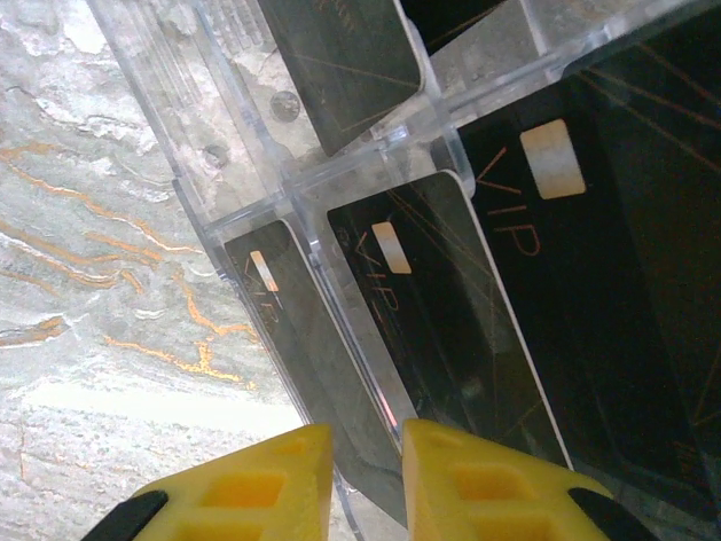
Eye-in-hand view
what is distance of the point at [62, 383] to the camera
Answer in a sentence. The photo places the point at [62, 383] at a depth of 13.8 centimeters.
what is distance of the point at [125, 253] to the camera
Answer in a sentence. The photo places the point at [125, 253] at a depth of 13.3 centimeters.
what is distance of the point at [217, 448] to the camera
Answer in a sentence. The photo places the point at [217, 448] at a depth of 14.5 centimeters.
what is distance of the point at [547, 476] to the camera
Answer in a sentence. The photo places the point at [547, 476] at a depth of 6.7 centimeters.
what is distance of the point at [1, 291] to the camera
Answer in a sentence. The photo places the point at [1, 291] at a depth of 13.2 centimeters.
what is distance of the point at [18, 527] to the camera
Answer in a sentence. The photo places the point at [18, 527] at a depth of 14.5 centimeters.
Camera distance of the point at [177, 451]? Answer in a sentence. The photo places the point at [177, 451] at a depth of 14.4 centimeters.
